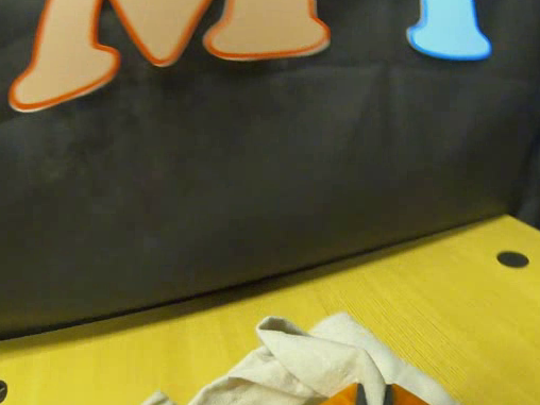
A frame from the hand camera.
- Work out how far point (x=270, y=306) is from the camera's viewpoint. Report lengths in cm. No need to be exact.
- Approximately 40 cm.
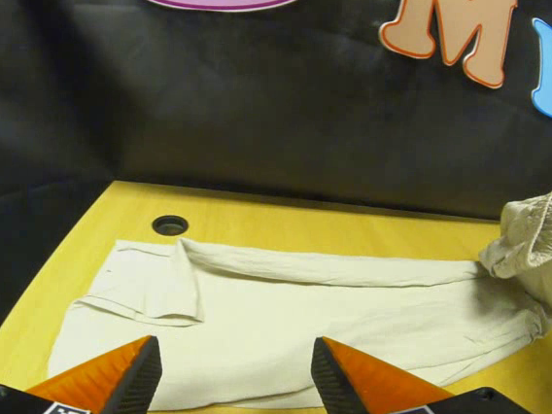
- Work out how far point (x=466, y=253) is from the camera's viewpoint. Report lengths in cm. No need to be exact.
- Approximately 50 cm.
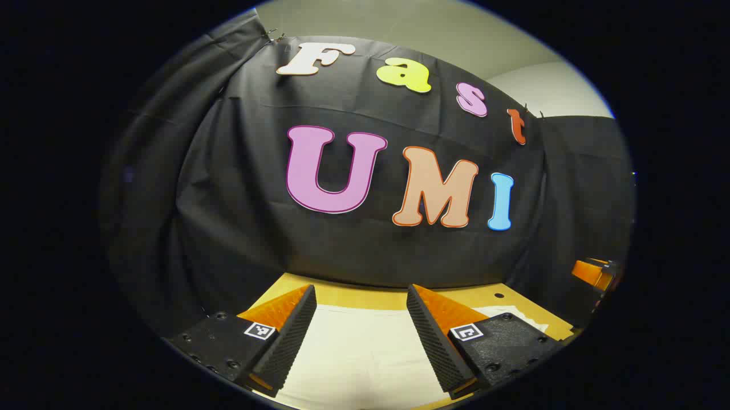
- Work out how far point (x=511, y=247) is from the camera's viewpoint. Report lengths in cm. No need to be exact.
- Approximately 56 cm.
